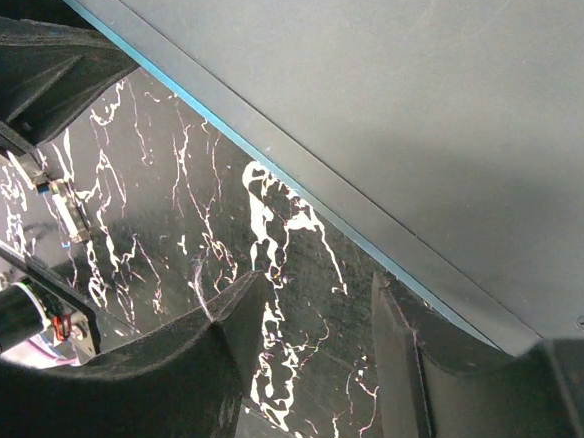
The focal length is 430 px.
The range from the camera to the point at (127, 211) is 34.8 centimeters.
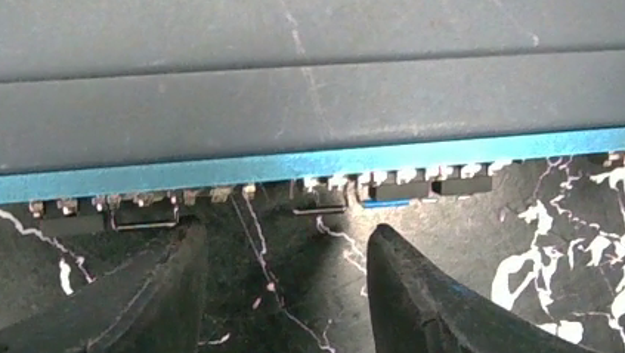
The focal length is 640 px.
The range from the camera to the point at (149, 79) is 10.9 centimeters.
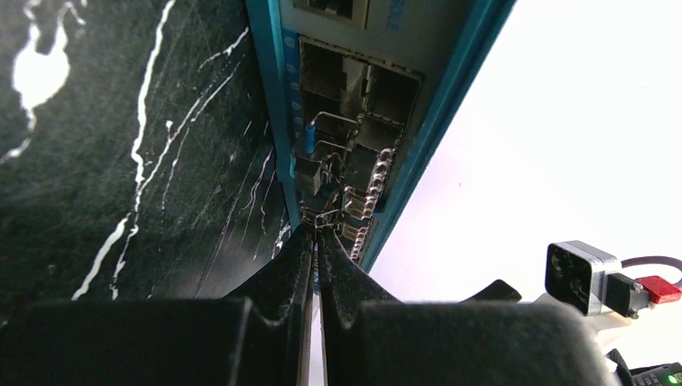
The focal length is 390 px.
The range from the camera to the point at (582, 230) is 69.0 centimeters.
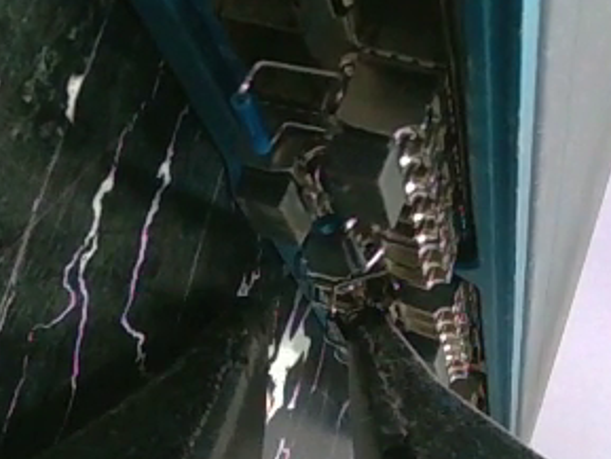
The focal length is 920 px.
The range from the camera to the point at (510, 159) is 9.5 centimeters.
